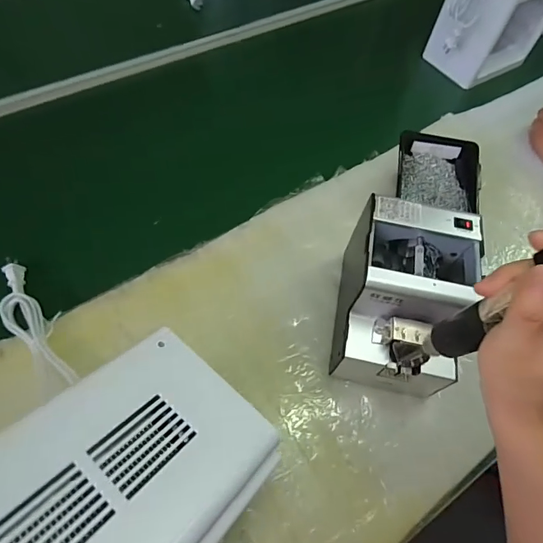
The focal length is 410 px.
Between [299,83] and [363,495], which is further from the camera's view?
[299,83]

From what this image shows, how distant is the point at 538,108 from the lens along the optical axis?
2.522 ft

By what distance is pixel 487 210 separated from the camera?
2.189ft

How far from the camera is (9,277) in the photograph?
53.2 cm

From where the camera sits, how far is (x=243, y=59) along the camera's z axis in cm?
80.8

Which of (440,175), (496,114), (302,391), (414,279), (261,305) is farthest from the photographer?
(496,114)

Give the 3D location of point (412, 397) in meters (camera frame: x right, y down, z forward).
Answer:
(0.170, 0.154, 0.498)

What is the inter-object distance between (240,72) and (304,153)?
20.4cm

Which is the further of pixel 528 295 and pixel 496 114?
pixel 496 114

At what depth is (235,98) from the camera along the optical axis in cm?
83.9

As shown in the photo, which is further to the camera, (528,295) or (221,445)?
(221,445)

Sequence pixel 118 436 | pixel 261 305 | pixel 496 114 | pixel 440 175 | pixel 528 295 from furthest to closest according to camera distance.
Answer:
pixel 496 114 → pixel 440 175 → pixel 261 305 → pixel 118 436 → pixel 528 295

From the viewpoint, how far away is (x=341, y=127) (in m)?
0.816

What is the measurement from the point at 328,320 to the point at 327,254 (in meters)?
0.098

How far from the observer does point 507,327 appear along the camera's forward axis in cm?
25.6

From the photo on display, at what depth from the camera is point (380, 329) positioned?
0.455 meters

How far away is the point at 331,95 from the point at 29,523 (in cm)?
79.9

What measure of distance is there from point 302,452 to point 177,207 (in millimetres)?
530

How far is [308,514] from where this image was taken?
0.429m

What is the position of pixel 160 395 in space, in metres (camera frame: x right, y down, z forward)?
(-0.079, 0.088, 0.292)

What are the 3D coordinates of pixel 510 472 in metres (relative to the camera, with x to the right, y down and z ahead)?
(0.180, 0.152, 0.311)

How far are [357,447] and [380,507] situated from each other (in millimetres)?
64

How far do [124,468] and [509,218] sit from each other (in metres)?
0.645
